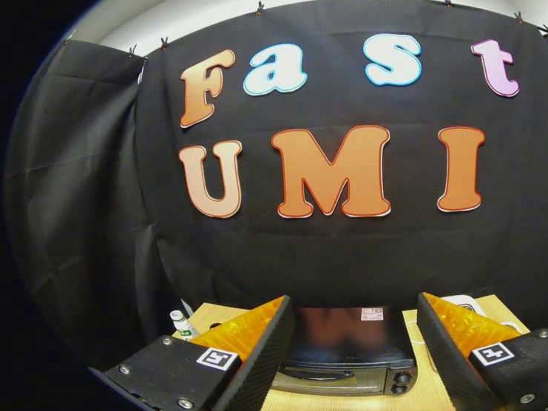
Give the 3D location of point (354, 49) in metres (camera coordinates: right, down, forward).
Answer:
(0.206, -0.568, 0.585)

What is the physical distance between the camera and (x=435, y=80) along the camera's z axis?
0.520m

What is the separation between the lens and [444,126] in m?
0.542

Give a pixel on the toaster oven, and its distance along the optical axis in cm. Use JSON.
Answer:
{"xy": [347, 356], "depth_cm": 32.6}

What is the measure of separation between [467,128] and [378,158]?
1.024 feet

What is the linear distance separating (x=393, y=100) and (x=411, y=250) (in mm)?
531

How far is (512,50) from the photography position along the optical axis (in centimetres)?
36.2

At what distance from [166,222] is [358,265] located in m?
0.796

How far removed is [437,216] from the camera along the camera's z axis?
59.7 cm

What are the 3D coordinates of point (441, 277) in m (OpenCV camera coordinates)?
(0.530, 0.286, 0.622)

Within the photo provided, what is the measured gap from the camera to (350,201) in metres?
0.673

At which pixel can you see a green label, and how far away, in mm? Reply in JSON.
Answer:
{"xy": [183, 326], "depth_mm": 515}

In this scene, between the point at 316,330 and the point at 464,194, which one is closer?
the point at 316,330

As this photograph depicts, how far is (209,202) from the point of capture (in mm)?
868

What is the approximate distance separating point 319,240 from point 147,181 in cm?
77.3

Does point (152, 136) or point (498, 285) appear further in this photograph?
point (152, 136)

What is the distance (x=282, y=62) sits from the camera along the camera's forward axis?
2.188ft

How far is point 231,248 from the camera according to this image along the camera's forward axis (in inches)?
34.74
